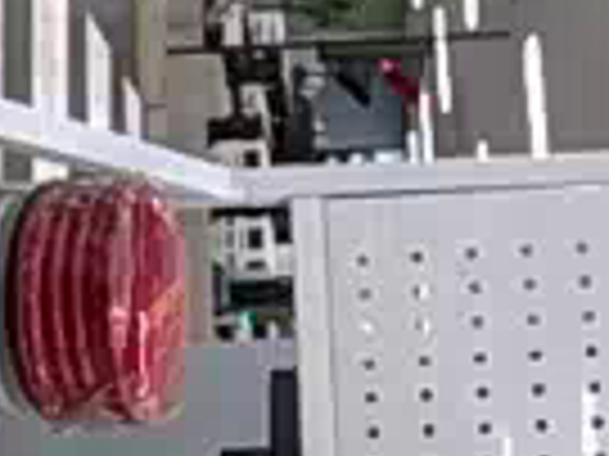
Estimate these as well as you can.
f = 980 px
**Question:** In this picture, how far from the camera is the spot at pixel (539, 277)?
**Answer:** 0.461 meters.

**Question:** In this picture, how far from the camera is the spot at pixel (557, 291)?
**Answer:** 0.460 meters.

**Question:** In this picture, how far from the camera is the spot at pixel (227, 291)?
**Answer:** 9.326 meters.

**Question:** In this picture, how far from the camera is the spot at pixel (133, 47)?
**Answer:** 6.671 meters.

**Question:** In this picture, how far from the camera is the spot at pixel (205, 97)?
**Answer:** 9.079 meters.

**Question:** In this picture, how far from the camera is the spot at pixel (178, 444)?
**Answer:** 2.135 meters.

